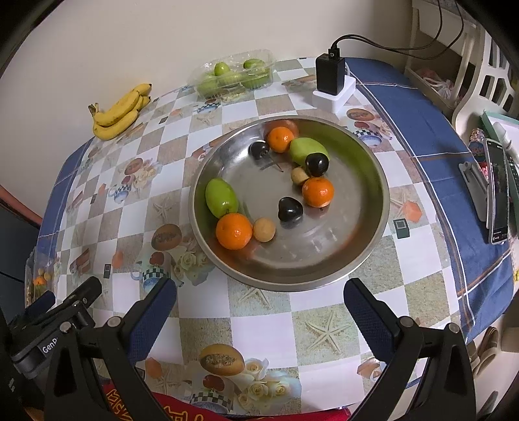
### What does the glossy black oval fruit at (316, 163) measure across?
around 2.7 centimetres

